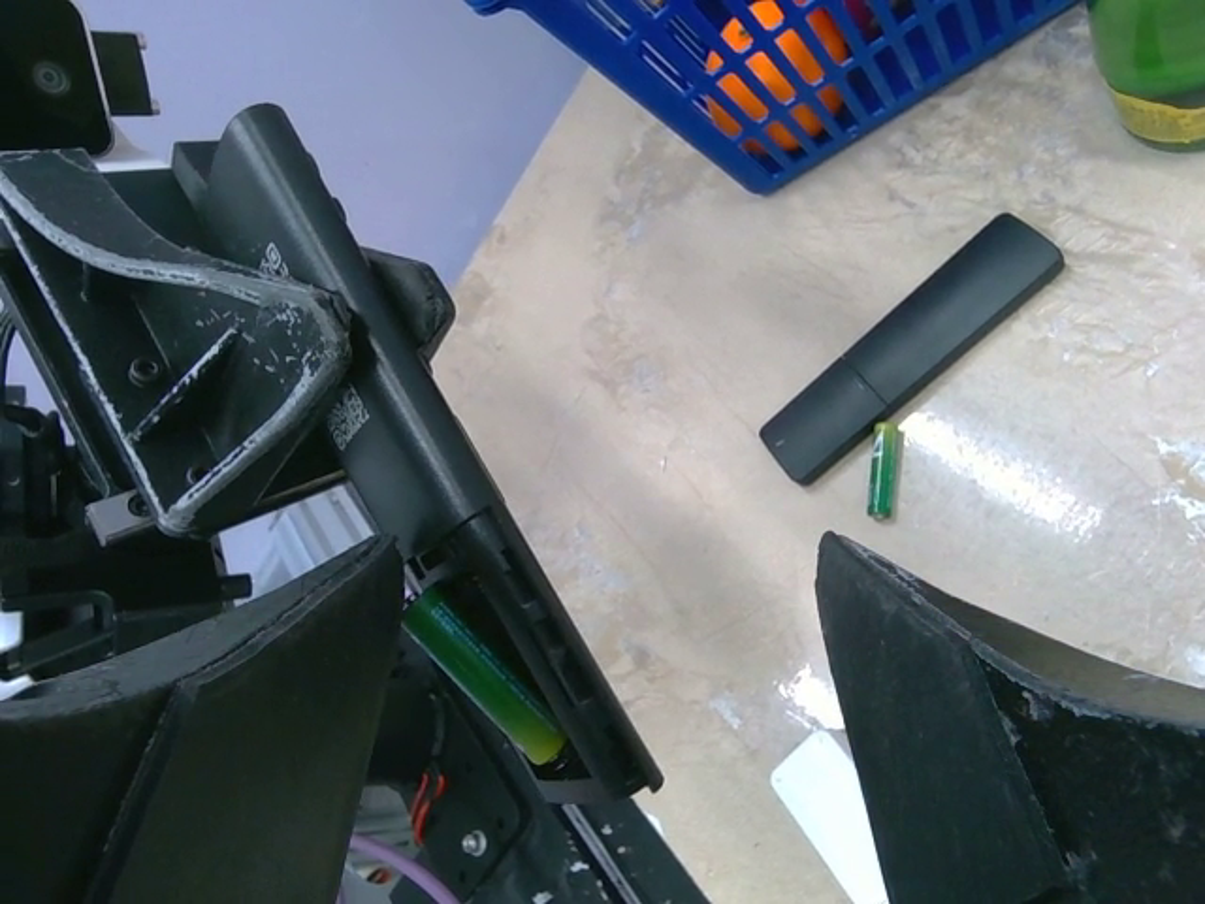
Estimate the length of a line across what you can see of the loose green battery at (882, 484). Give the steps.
Real span ≈ 4.5 cm
Edge pixels: (878, 519), (890, 422)
Span in pixels = sqrt((890 - 878)^2 + (519 - 422)^2) = 98 px
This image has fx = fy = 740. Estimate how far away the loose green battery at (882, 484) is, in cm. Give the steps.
Depth = focal length * real span / span in pixels = 740 * 4.5 / 98 = 34.0 cm
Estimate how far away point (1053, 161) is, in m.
0.33
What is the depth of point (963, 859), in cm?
8.7
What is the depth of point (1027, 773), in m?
0.07
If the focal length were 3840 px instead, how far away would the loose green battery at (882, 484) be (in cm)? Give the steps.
Depth = focal length * real span / span in pixels = 3840 * 4.5 / 98 = 176.3 cm
